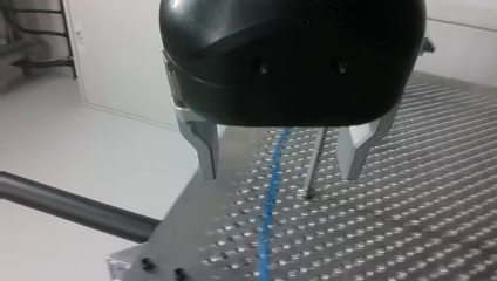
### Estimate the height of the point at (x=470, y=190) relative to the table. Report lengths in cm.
approx. 0.0 cm

